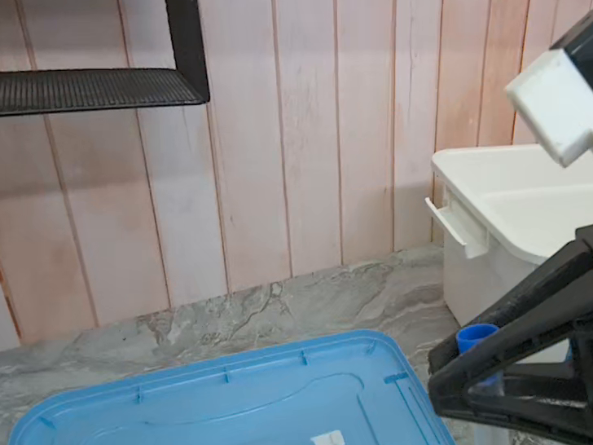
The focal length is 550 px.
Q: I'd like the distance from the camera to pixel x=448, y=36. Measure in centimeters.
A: 67.8 cm
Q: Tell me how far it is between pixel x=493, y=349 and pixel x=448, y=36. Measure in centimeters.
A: 57.0 cm
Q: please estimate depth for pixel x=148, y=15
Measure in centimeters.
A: 57.0 cm
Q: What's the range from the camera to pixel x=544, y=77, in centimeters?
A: 16.1 cm
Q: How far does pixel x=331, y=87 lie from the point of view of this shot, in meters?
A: 0.650 m
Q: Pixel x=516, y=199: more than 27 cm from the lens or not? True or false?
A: True
